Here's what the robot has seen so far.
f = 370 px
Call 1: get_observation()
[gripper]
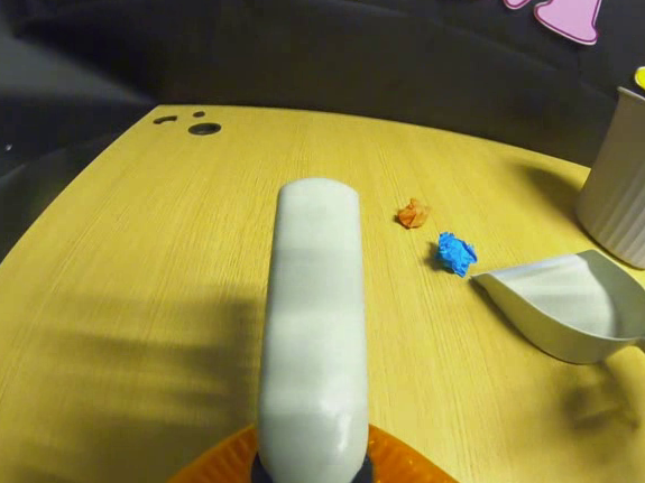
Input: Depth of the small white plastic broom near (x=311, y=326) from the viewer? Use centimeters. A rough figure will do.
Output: approximately 12 centimetres
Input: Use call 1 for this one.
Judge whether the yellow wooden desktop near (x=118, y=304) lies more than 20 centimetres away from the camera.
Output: yes
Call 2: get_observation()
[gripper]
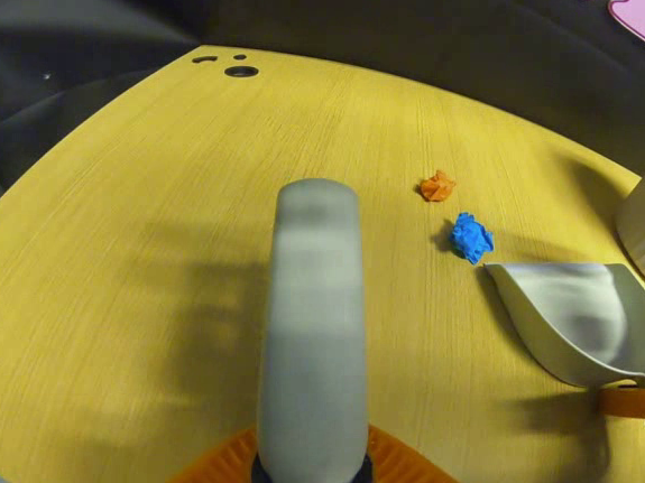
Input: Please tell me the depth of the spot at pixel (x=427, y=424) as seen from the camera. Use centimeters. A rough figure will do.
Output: approximately 21 centimetres
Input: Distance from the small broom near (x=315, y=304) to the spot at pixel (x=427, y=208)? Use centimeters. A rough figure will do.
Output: approximately 27 centimetres
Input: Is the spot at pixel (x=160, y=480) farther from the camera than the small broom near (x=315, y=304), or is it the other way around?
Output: the spot at pixel (x=160, y=480)
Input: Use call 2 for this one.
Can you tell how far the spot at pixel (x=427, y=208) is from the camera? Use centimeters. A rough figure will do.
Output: approximately 36 centimetres
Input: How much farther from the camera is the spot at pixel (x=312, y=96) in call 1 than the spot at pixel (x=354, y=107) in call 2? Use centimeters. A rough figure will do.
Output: 13 centimetres
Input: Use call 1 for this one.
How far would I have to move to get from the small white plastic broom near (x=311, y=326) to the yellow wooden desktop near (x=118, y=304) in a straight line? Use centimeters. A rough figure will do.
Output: approximately 22 centimetres
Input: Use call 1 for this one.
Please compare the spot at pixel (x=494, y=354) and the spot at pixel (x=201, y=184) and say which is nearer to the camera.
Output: the spot at pixel (x=494, y=354)
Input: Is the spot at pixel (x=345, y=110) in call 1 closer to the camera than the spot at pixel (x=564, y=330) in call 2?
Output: no
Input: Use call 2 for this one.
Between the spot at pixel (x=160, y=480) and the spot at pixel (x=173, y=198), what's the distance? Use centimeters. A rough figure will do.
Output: approximately 26 centimetres
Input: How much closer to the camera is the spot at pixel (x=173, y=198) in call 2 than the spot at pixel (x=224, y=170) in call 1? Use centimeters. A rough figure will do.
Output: 14 centimetres
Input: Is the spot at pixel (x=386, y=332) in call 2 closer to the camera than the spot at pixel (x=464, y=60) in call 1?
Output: yes
